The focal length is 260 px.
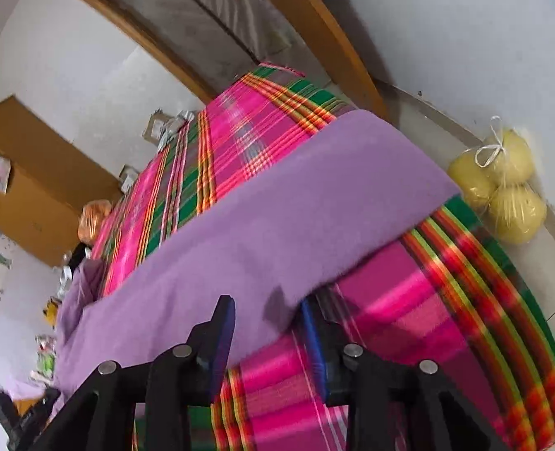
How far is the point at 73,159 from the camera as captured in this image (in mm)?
1400

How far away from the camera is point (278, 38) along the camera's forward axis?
151.8 cm

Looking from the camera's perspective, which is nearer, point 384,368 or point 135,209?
point 384,368

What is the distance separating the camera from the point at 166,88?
1.406m

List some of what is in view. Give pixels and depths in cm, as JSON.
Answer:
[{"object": "pink striped cloth", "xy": [415, 317], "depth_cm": 9.0}]

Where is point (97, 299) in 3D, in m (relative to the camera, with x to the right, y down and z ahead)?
(-0.340, 0.137, 0.377)

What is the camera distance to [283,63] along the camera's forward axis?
5.466 ft

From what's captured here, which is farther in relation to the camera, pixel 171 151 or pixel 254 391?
pixel 171 151

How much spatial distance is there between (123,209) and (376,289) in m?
0.680

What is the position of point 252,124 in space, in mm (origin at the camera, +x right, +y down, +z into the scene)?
(-32, -135, 319)

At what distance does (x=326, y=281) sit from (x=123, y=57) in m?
1.855

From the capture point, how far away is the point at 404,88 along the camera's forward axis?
107.2cm

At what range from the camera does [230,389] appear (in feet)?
0.405

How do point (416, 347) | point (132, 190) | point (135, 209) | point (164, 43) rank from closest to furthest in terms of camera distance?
point (416, 347), point (135, 209), point (132, 190), point (164, 43)

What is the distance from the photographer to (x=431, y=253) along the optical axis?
101mm

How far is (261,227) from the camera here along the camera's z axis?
169 millimetres

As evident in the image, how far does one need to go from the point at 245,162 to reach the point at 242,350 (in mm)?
194

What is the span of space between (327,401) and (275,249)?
9.9 centimetres
